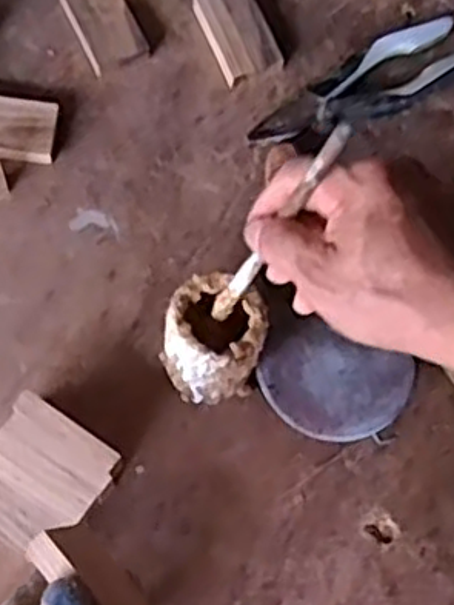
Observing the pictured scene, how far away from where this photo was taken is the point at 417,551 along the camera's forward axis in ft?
2.065

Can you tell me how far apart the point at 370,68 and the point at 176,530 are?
39.9cm

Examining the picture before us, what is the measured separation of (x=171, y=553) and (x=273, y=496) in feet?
0.277

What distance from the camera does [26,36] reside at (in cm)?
74.1

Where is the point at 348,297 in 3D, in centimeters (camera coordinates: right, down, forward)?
(5.8, -0.1, 44.0)

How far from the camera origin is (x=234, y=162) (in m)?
0.726

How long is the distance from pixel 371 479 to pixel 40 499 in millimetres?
238

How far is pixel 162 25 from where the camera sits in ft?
2.498

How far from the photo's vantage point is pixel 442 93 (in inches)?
30.16

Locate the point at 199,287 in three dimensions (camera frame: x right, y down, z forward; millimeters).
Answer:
(-19, -9, 596)

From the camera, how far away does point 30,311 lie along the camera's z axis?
2.197 feet

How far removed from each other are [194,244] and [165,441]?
0.157m

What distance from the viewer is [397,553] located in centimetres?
62.8

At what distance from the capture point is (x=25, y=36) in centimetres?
74.2

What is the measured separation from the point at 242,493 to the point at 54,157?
296 mm

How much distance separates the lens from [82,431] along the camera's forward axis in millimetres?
598

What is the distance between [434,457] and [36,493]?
0.944 feet

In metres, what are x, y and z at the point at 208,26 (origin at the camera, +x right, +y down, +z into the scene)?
(-0.017, -0.221, 0.758)
